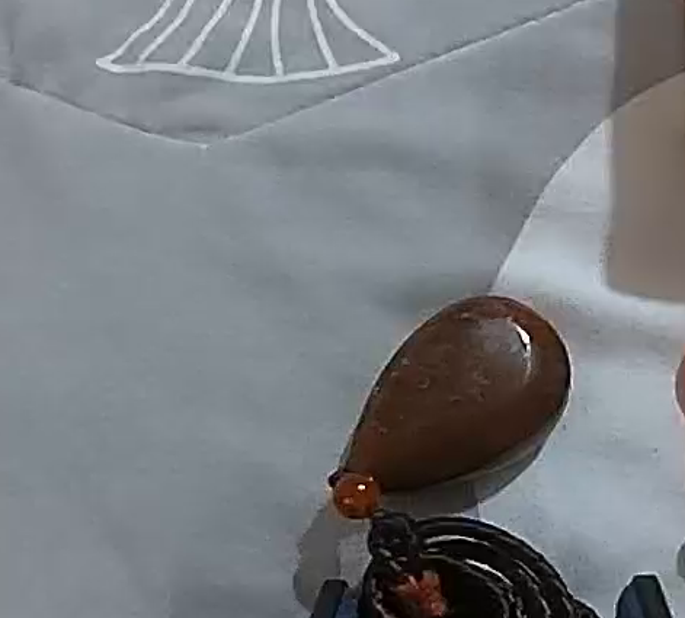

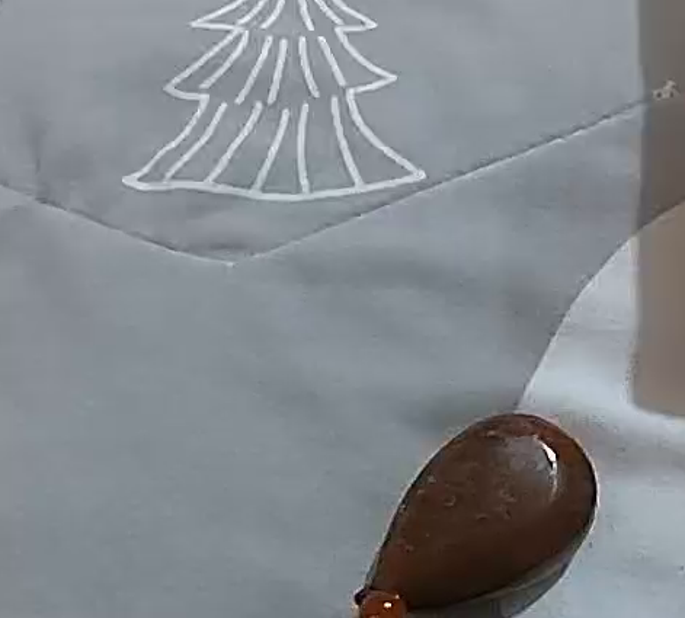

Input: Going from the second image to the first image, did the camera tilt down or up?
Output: Down.
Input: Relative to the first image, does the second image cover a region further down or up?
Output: Up.
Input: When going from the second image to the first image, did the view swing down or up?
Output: Down.
